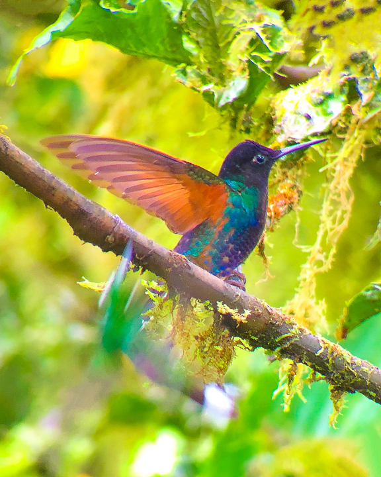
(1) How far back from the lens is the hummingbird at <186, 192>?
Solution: 22.1 cm
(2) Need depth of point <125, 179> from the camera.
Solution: 21.0 cm
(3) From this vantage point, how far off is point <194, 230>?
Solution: 23.1 cm
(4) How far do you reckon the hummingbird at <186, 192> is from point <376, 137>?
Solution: 7.3 cm
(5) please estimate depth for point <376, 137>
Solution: 24.6 cm
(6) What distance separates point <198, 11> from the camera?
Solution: 23.4 cm
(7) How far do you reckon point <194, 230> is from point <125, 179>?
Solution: 3.3 cm
